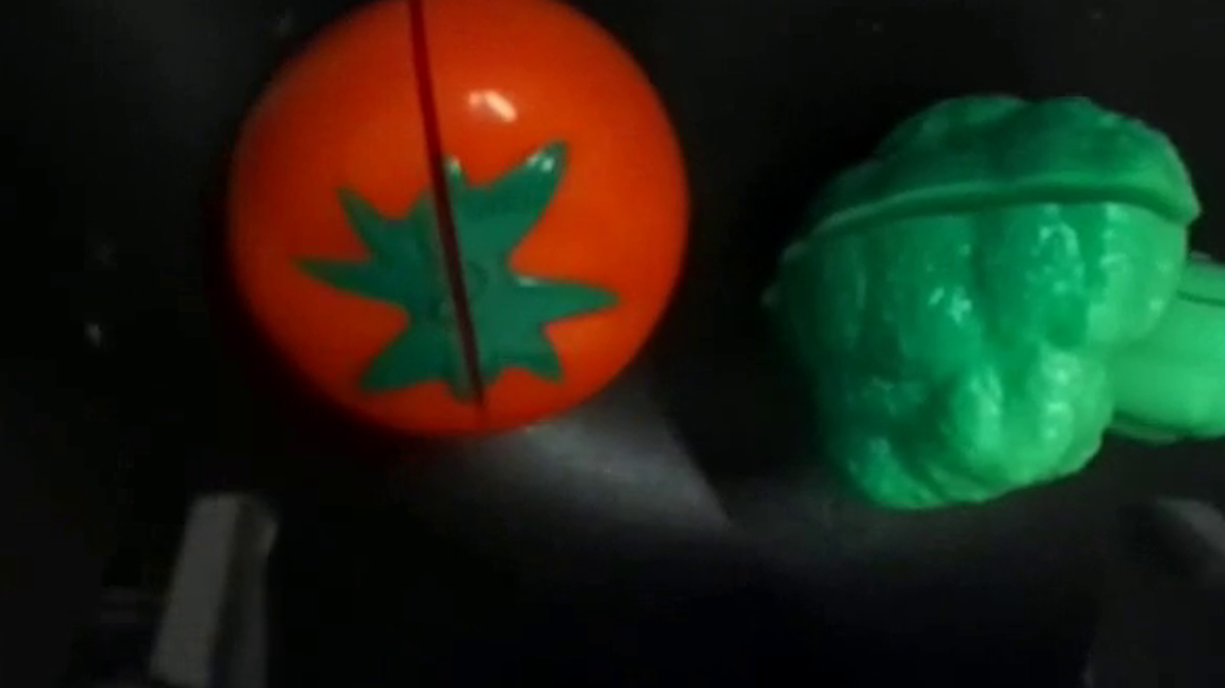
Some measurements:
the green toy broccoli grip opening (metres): 0.048
